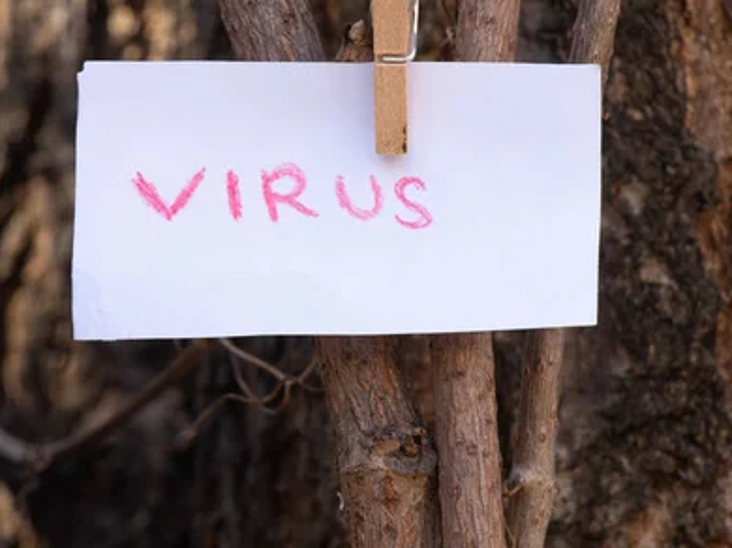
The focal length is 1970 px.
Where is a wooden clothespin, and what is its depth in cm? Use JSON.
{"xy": [395, 15], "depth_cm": 55.0}
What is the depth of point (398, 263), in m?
0.570
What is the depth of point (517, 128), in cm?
57.8
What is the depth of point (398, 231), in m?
0.571
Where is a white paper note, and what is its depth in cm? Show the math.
Location: (329, 201)
Edge pixels: (77, 205), (599, 197)
Size in pixels = sqrt((599 - 77)^2 + (205 - 197)^2) = 522 px
Actual size ≈ 15.1 cm
Depth = focal length * actual size / size in pixels = 1970 * 15.1 / 522 = 57.0 cm
